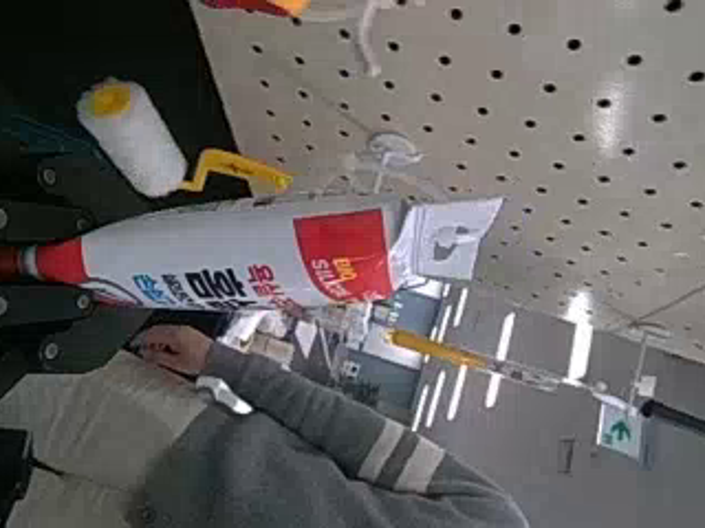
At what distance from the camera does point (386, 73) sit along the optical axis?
282mm

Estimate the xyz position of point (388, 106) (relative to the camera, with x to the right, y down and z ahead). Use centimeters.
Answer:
(2.3, -10.1, 30.7)

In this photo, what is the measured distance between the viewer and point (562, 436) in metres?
3.161

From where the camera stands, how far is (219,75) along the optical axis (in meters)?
0.335

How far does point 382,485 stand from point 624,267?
0.571 m

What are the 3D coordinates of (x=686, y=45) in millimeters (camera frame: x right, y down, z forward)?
(147, -97, 209)

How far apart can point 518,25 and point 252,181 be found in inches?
11.41

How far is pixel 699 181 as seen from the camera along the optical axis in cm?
27.6

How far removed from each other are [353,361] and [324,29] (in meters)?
5.305

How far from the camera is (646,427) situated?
2.498 metres

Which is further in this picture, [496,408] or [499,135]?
[496,408]

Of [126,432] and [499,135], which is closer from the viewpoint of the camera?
[499,135]

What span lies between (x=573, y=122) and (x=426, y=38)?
9.6 cm

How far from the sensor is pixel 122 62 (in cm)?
38.2

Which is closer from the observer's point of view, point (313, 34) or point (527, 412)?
point (313, 34)

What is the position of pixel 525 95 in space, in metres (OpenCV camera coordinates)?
(0.095, -0.093, 0.263)

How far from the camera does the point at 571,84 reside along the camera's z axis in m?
0.246

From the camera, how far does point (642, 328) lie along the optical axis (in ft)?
1.544

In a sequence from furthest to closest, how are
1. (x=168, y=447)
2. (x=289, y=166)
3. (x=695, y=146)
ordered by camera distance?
(x=168, y=447) > (x=289, y=166) > (x=695, y=146)

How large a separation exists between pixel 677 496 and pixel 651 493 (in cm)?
15.6

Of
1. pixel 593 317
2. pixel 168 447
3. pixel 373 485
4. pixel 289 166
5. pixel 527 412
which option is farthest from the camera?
pixel 527 412

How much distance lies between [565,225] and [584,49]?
159 mm

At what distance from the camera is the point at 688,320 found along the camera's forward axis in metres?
0.428
